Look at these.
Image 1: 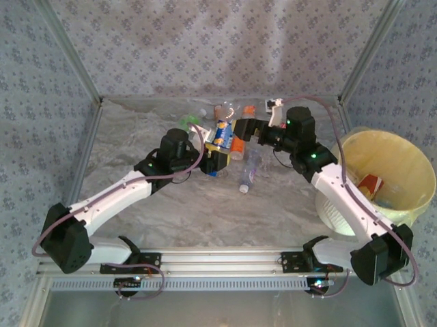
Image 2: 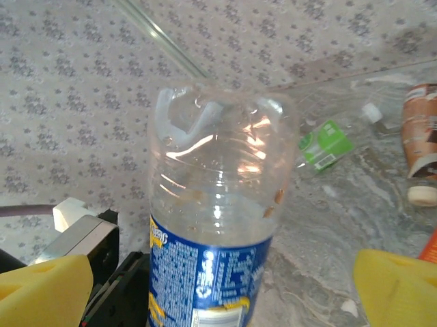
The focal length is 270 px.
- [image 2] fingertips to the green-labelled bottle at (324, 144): 395 millimeters
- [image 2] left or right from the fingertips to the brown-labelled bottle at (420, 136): right
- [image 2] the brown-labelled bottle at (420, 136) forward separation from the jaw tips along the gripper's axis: 254 millimeters
